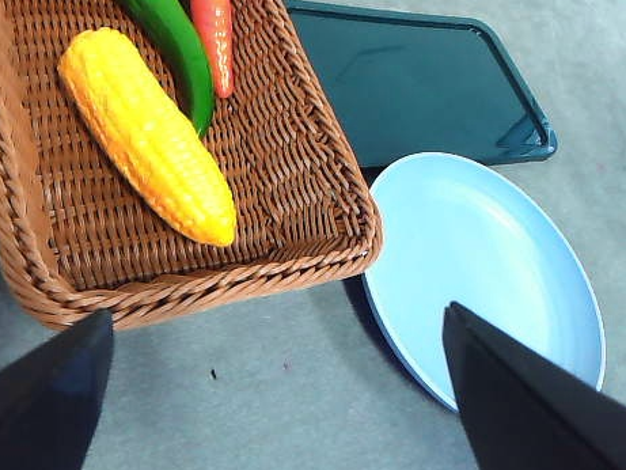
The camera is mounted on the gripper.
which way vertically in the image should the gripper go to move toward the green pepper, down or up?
Up.
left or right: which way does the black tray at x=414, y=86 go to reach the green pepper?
Left.
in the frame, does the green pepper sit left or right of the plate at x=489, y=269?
Left.
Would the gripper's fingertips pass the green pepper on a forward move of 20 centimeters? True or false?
False.
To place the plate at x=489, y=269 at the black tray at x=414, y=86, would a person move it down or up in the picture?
Up.
